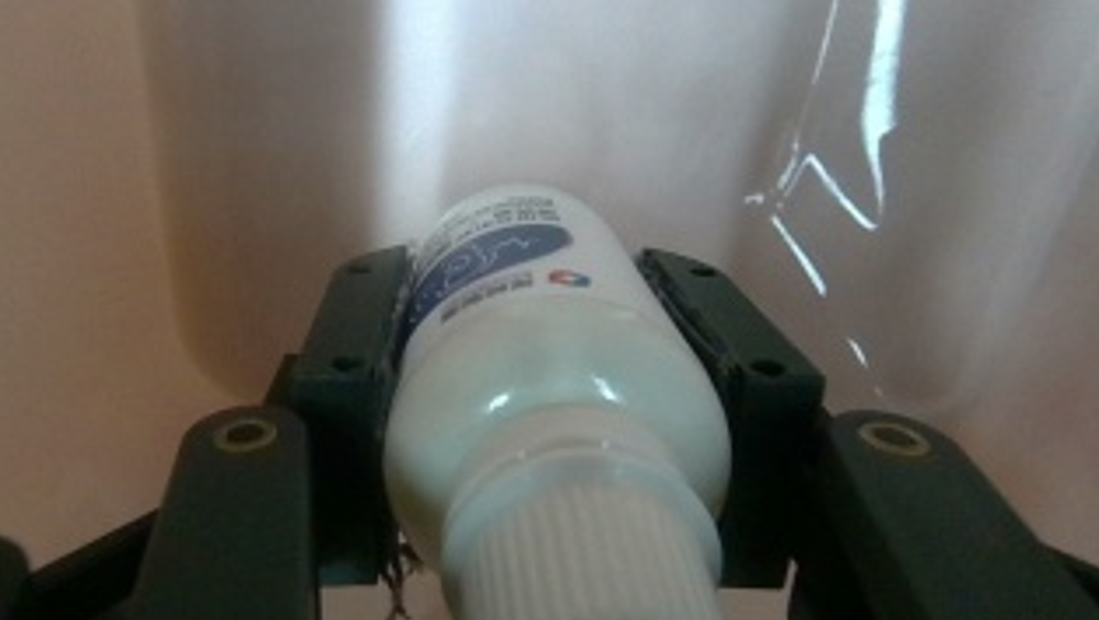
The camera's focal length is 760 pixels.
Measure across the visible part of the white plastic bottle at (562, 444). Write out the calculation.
Real size: about 3.3 cm
Edge pixels: (385, 454), (727, 435)
Apparent size = sqrt((727 - 385)^2 + (454 - 435)^2) = 343 px
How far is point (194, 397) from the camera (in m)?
0.143
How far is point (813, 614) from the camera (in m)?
0.071
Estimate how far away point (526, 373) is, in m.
0.069
